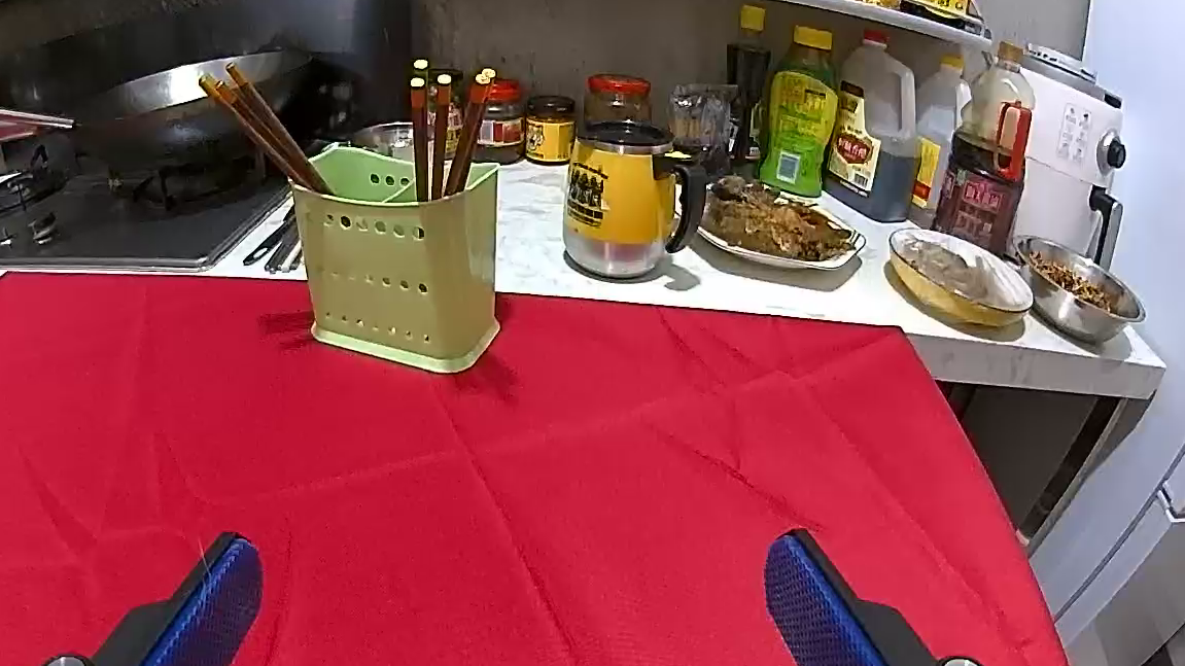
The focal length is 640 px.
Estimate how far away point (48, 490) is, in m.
0.343
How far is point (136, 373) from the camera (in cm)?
45.0
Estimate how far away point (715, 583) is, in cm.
31.3
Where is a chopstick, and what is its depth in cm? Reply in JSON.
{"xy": [419, 131], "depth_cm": 32.3}
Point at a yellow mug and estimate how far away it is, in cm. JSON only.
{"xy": [625, 177], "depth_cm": 52.0}
